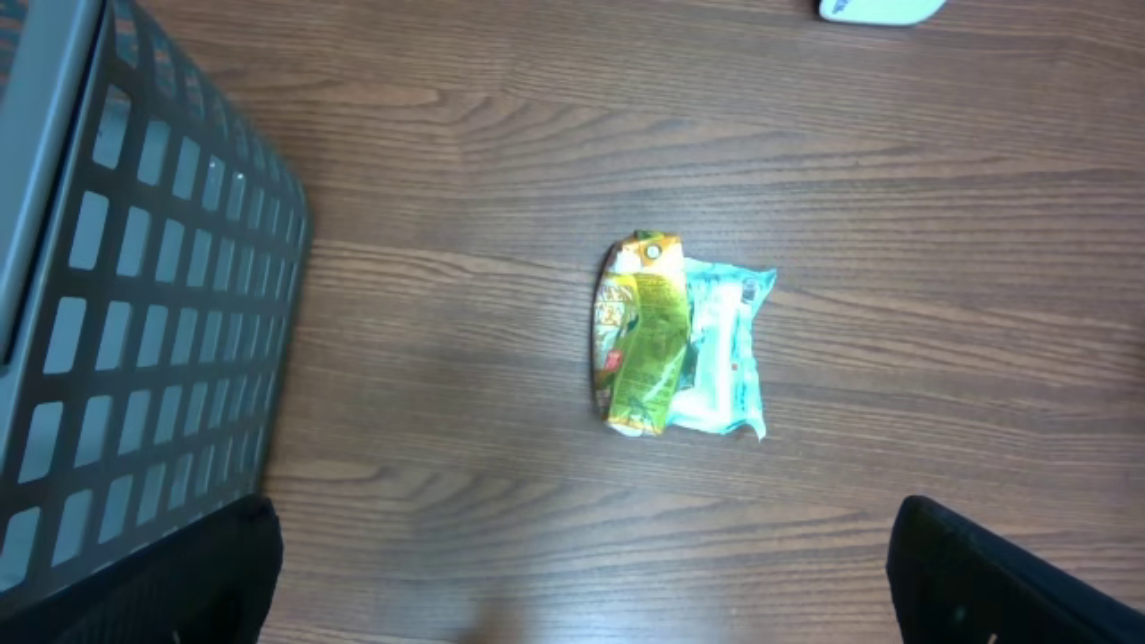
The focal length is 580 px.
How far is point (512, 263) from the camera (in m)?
0.436
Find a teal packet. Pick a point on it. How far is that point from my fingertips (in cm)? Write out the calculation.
Where the fingertips would meet: at (568, 529), depth ≈ 9.5 cm
Teal packet: at (718, 401), depth ≈ 40.1 cm
Forward = object depth − fingertip depth = 40.1 − 9.5 = 30.6 cm
Right of the fingertips ≈ 10.0 cm
Down from the fingertips ≈ 2.0 cm
Total distance = √(forward² + right² + down²) = √(30.6² + 10.0² + 2.0²) = 32.3 cm
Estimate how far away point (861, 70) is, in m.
0.450
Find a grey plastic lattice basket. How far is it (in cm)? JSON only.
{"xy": [156, 217], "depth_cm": 23.0}
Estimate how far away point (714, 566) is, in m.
0.430
